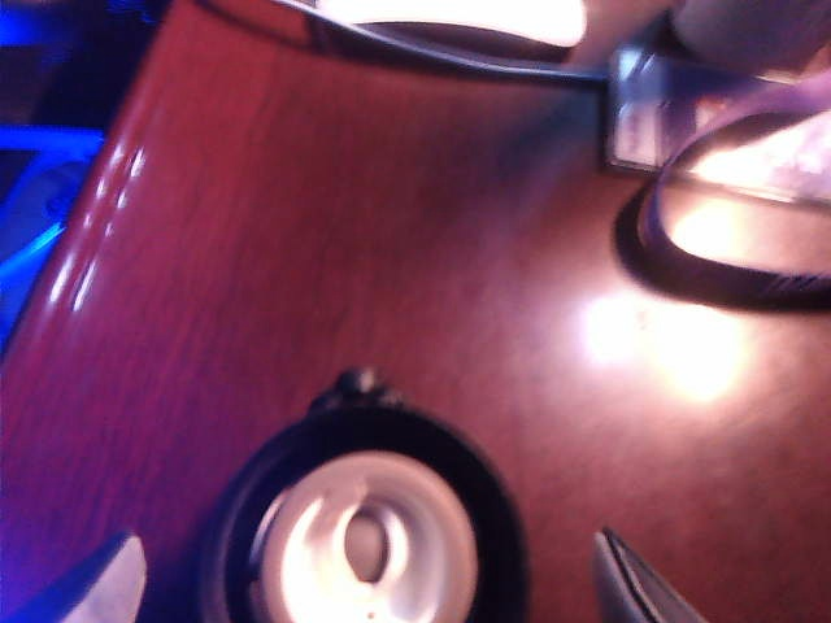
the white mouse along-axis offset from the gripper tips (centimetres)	21.1
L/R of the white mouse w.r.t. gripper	right
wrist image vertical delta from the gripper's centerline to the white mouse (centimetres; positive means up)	5.5
